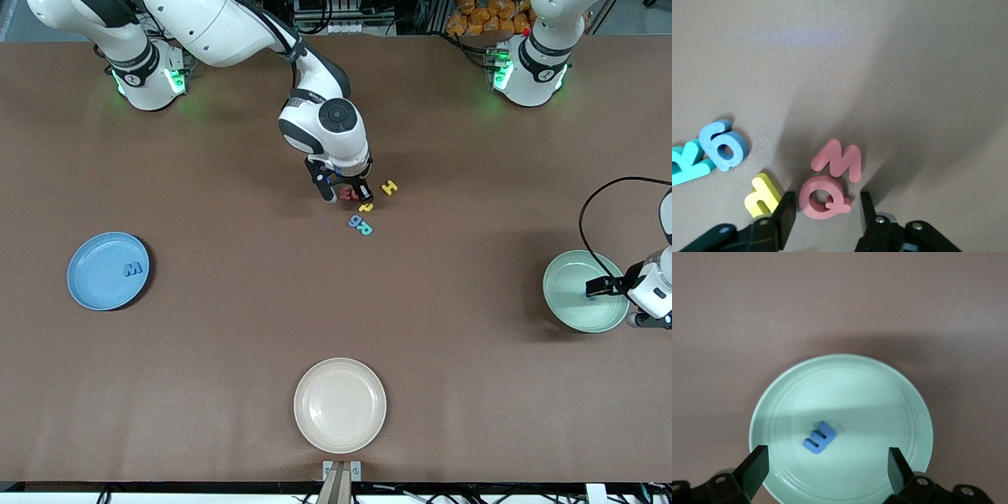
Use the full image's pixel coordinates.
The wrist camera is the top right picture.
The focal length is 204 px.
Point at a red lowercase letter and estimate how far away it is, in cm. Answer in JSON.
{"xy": [839, 160], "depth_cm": 13.6}
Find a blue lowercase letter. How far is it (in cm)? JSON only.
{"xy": [723, 146], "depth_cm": 13.9}
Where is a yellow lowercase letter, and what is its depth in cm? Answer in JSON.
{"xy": [762, 194], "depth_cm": 14.3}
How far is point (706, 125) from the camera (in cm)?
13.1
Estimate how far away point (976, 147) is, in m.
0.143
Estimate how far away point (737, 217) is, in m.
0.158
